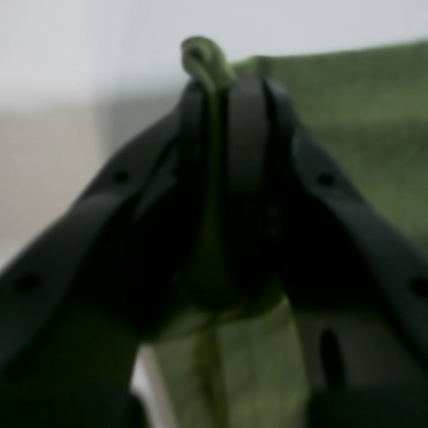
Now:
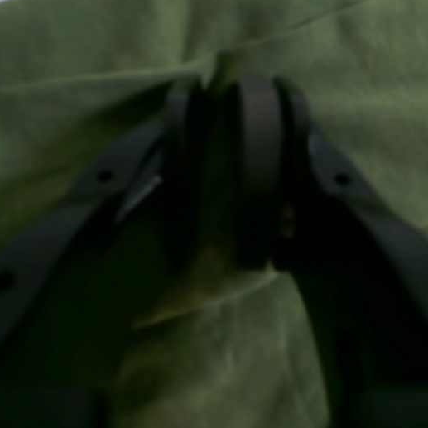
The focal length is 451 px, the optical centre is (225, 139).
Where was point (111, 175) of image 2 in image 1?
on the gripper
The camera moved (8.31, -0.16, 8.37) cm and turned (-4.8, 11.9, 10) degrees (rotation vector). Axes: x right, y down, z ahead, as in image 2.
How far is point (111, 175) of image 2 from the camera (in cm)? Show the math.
Same point in image 1: it moves with the camera, so can't triangulate
Depth ≈ 8.5 cm
